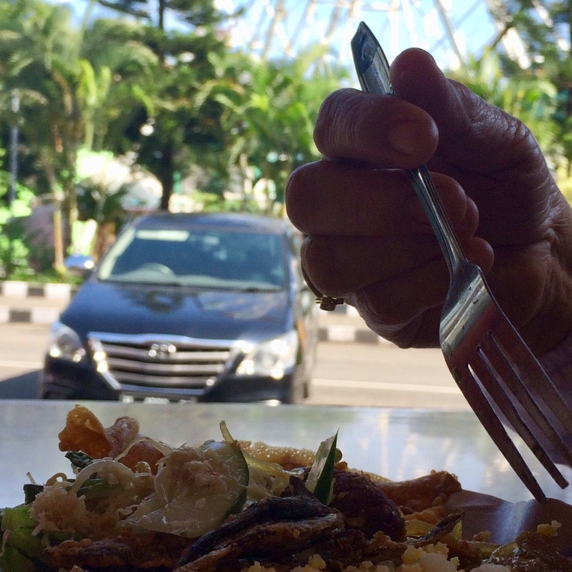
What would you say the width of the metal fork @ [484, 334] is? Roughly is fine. Approx. 2 cm
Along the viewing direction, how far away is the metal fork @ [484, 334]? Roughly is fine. Approx. 44 cm
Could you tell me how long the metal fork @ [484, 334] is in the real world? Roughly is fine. Approx. 17 cm
